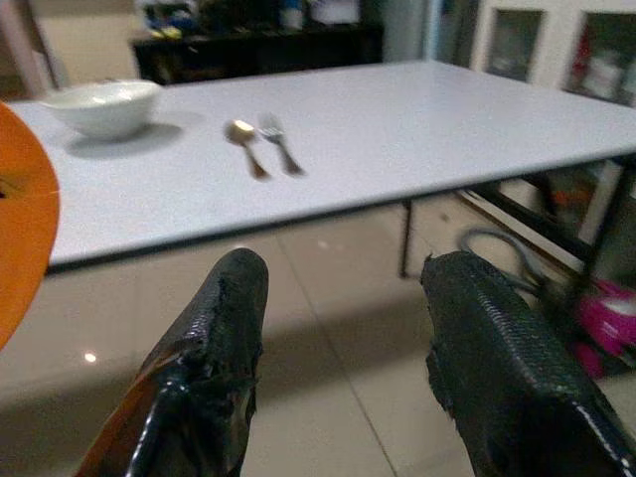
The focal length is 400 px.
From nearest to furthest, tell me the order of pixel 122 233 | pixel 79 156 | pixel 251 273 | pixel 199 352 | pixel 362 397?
pixel 199 352 → pixel 251 273 → pixel 122 233 → pixel 79 156 → pixel 362 397

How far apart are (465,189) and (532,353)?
0.401 m

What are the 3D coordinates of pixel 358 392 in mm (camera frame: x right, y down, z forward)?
(96, 369, 946)

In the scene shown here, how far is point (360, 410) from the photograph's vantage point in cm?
91.0

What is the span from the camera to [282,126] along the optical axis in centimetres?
57.5

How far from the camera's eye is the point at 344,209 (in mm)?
396

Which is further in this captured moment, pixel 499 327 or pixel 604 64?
pixel 604 64

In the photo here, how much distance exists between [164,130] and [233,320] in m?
0.591

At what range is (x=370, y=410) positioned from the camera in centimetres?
91.0

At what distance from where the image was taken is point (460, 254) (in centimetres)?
9.3

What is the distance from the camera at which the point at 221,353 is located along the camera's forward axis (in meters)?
0.064

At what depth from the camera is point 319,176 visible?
44.1 centimetres

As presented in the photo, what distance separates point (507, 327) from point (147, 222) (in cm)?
36.4

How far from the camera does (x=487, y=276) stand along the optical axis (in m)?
0.081

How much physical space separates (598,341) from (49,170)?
114.1 centimetres

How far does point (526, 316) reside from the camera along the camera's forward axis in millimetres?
69

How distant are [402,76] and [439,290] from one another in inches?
35.23

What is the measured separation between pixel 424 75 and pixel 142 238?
0.756 m

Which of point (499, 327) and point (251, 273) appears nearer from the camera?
point (499, 327)

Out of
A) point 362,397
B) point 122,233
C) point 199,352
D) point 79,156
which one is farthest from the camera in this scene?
point 362,397

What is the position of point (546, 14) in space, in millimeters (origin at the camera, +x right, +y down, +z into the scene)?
(632, -610, 1108)

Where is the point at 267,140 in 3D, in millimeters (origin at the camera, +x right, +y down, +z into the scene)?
(-65, -124, 530)
